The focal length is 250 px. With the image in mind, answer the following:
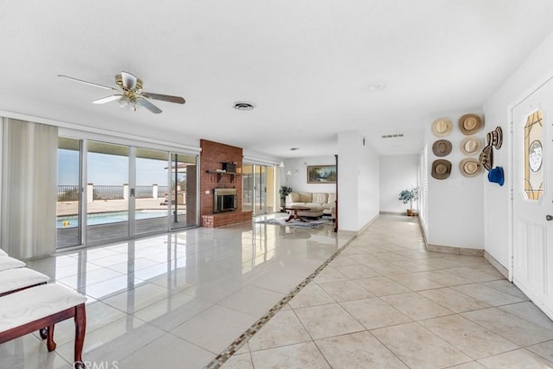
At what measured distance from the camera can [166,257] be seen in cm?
408

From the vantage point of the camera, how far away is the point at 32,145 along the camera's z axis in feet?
13.2

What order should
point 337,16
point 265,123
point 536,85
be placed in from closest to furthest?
point 337,16
point 536,85
point 265,123

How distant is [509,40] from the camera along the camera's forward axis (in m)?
2.27

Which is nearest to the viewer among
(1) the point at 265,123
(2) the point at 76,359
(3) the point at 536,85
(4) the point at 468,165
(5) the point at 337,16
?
(2) the point at 76,359

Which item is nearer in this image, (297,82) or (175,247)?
(297,82)

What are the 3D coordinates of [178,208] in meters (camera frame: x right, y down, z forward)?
(-2.73, 0.66, 6.96)

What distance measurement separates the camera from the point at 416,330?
2050 mm

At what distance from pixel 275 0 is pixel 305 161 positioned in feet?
31.7

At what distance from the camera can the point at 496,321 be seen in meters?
2.19

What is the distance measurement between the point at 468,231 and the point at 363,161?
9.34 ft

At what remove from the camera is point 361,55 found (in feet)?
8.25

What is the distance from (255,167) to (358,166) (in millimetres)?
5143

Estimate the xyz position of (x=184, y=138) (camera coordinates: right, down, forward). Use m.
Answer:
(-2.43, -1.22, 6.54)

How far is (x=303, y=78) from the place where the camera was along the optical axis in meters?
3.09

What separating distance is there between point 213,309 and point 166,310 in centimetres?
44

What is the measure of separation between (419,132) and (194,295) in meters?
6.04

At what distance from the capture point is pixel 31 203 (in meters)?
4.02

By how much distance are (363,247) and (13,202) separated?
5.89 metres

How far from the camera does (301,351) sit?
179 cm

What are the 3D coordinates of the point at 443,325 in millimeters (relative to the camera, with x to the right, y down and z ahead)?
(1407, 1186, 2130)

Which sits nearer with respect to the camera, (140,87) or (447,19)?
(447,19)

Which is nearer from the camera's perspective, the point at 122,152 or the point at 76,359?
the point at 76,359
